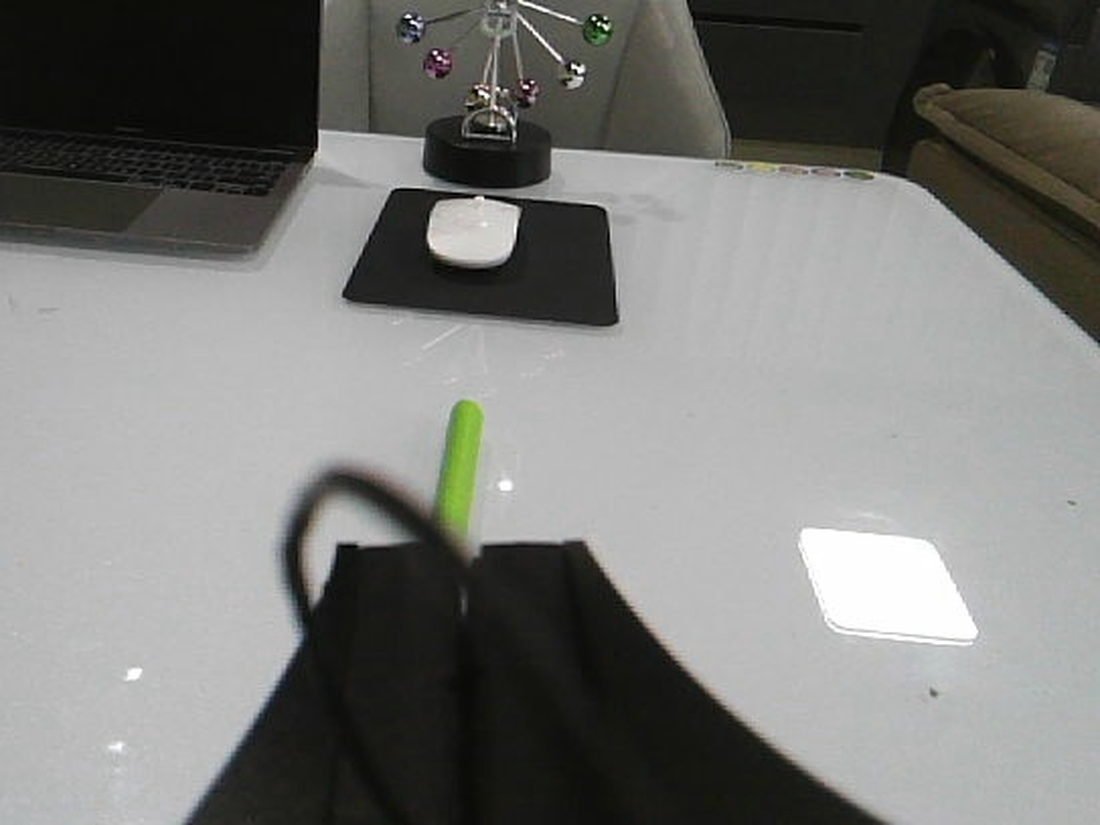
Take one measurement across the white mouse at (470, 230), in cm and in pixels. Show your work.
Physical span ≈ 5.8 cm
Endpoints: (428, 225), (516, 237)
Span in the image = √((516 - 428)² + (237 - 225)²) = 89 px
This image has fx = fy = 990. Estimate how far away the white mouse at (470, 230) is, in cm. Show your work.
Depth = focal length · physical span / span in the image = 990 · 5.8 / 89 = 64.5 cm
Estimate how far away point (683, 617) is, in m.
0.366
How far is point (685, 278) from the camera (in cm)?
64.4
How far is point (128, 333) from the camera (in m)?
0.533
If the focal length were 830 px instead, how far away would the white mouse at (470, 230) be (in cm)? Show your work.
Depth = focal length · physical span / span in the image = 830 · 5.8 / 89 = 54.1 cm
